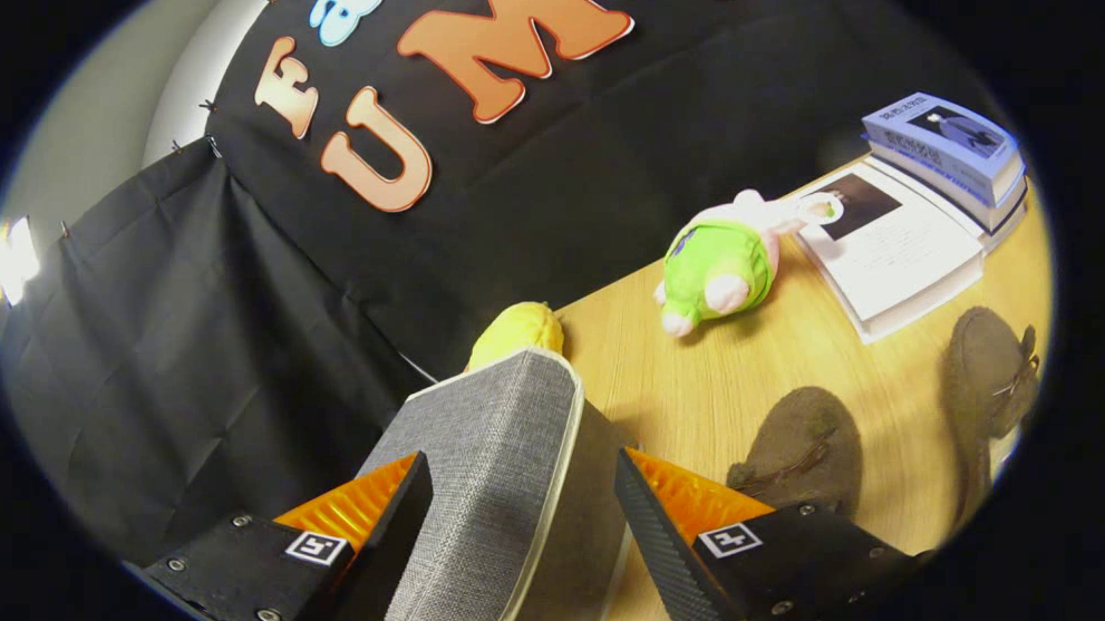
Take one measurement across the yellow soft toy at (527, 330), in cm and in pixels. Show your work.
Physical size ~ 13.3 cm
Opposite edges: (476, 340), (560, 325)
Size in pixels = sqrt((560 - 476)**2 + (340 - 325)**2) = 85 px
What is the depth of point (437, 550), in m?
0.14
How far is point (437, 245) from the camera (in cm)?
84.9
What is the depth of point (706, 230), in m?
0.32
